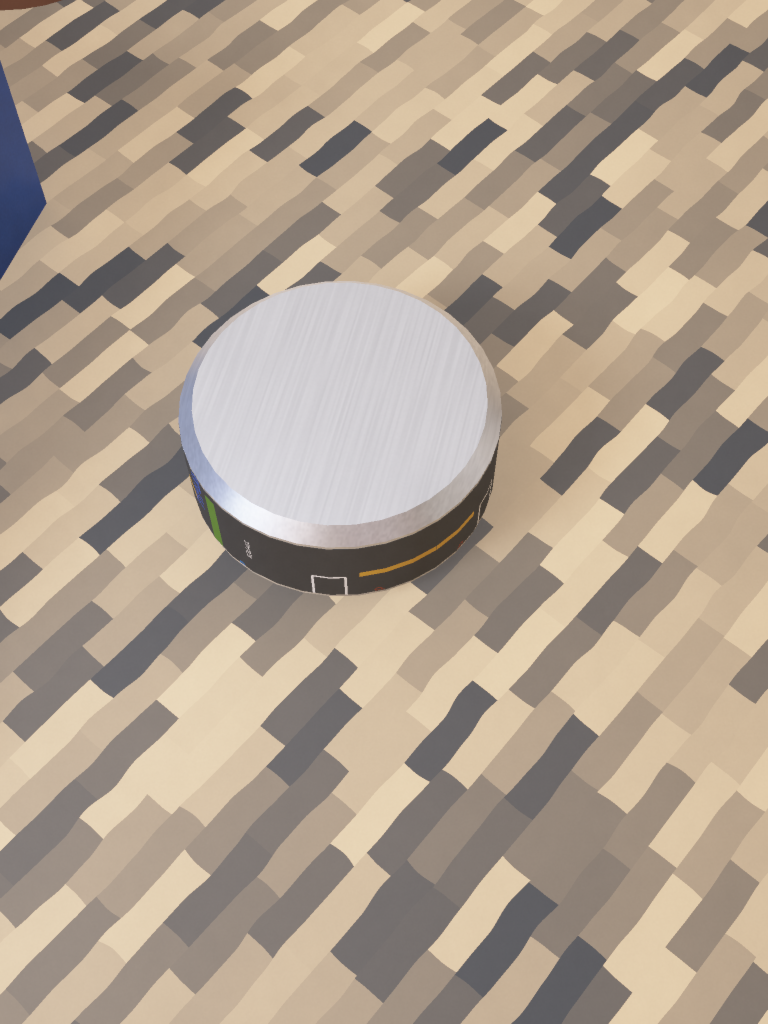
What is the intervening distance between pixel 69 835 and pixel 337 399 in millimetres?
127

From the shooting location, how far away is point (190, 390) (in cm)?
33.5

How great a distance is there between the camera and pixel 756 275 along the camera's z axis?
0.398 m

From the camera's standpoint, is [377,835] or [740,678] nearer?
[377,835]

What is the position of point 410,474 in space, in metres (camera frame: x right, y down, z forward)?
(0.007, -0.009, 0.320)

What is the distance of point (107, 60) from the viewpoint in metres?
0.448

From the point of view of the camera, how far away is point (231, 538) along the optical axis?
1.092 ft

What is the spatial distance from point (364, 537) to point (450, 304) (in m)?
0.108

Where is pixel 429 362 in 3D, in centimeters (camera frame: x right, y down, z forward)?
(1.2, -4.0, 33.8)

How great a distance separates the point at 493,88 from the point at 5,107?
0.541 ft

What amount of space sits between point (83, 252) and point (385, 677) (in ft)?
0.568

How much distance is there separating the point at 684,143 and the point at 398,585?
193 millimetres

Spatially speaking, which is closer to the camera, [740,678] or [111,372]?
[740,678]

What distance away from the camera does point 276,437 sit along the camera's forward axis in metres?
0.326

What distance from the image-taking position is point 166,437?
0.368 metres

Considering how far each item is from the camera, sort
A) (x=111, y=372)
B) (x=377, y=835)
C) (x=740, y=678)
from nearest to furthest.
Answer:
(x=377, y=835) < (x=740, y=678) < (x=111, y=372)

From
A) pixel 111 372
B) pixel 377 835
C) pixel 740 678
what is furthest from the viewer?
pixel 111 372

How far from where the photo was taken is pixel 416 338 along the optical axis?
342 mm

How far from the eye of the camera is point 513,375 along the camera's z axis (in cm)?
37.9

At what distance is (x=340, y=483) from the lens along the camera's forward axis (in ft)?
1.047

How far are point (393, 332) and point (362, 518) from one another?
58 millimetres

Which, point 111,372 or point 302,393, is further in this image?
point 111,372

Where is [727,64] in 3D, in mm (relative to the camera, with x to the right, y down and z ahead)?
(120, -156, 446)
